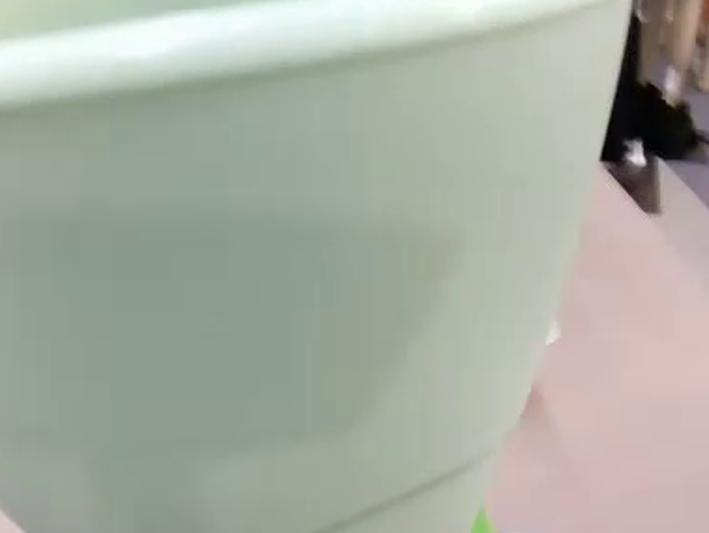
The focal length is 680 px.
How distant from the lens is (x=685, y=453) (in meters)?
0.38

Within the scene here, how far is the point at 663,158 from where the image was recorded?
6.948 feet

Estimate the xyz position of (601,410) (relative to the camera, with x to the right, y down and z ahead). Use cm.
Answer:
(15.8, 8.9, 40.7)

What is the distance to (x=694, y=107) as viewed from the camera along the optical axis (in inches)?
92.96

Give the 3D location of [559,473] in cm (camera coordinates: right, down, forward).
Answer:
(12.2, 12.0, 37.6)

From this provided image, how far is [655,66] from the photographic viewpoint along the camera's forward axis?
209.0 centimetres

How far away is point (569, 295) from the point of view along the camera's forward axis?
485 millimetres

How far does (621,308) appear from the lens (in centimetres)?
47.0

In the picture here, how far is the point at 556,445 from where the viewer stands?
39.0cm

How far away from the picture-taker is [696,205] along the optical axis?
1.92 meters

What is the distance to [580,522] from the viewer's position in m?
0.35

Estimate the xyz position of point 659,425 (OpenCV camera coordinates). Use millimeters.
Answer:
(194, 98, 393)
